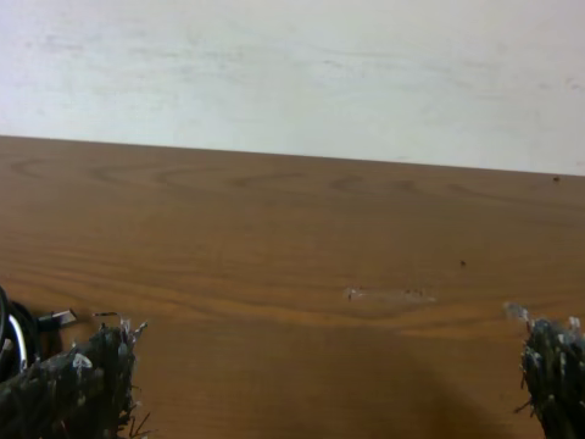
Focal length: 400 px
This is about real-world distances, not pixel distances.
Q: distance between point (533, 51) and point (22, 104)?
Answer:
74.9 centimeters
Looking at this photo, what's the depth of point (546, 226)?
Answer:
45.4 centimeters
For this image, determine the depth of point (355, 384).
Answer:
27.5 centimeters
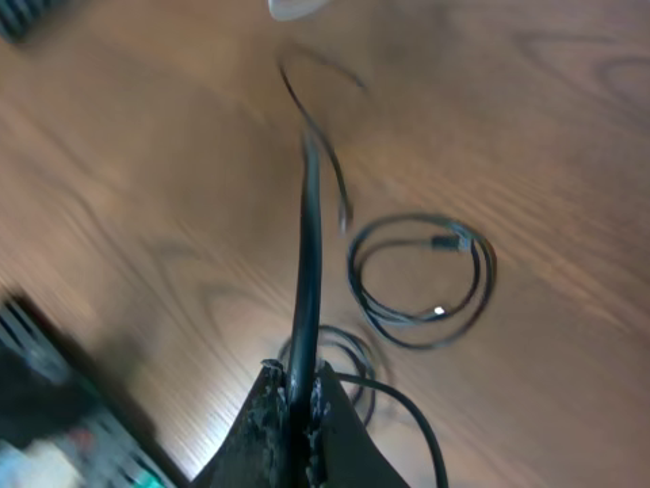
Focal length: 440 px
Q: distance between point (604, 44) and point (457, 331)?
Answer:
36.3 centimeters
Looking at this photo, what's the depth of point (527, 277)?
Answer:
45.4 centimeters
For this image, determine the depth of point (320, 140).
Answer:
55.0 centimeters
